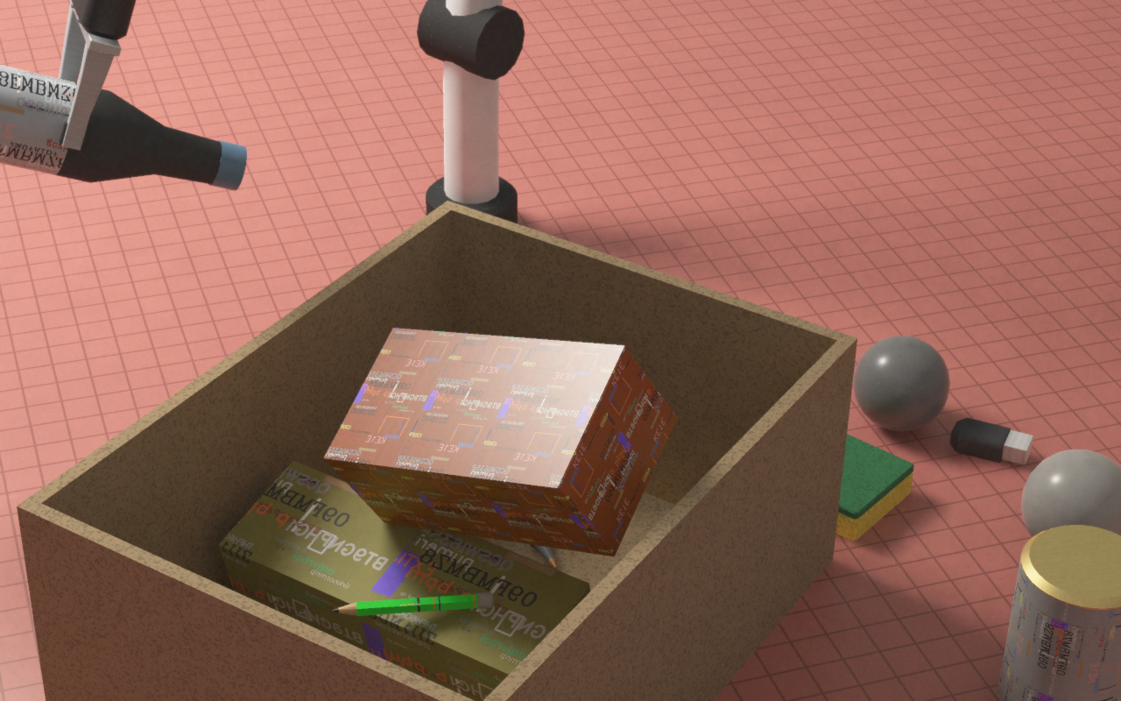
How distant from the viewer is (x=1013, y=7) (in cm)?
212.5

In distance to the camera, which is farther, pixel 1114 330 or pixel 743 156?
pixel 743 156

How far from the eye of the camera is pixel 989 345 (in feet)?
5.288

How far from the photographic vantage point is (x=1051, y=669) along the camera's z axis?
1226 millimetres

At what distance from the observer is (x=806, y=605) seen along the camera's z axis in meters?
1.357

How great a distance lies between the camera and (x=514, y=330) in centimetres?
144.3

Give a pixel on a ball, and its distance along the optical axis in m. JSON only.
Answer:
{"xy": [1073, 492], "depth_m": 1.357}

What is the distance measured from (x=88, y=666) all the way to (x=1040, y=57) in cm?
119.2

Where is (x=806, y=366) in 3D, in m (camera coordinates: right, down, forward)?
(0.150, 0.010, 1.322)

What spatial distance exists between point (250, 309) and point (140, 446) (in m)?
0.431

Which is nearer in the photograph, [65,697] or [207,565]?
[65,697]

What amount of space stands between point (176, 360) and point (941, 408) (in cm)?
54.9

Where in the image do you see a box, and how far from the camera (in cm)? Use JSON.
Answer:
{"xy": [504, 438], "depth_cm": 116.9}

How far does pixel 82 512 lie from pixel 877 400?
56.6 centimetres

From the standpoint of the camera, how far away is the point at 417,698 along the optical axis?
1.038 m

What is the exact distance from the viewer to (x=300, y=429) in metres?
1.350

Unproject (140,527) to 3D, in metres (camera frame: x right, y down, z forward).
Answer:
(-0.240, 0.101, 1.236)

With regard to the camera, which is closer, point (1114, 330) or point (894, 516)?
point (894, 516)

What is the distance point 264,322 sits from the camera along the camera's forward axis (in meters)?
1.621
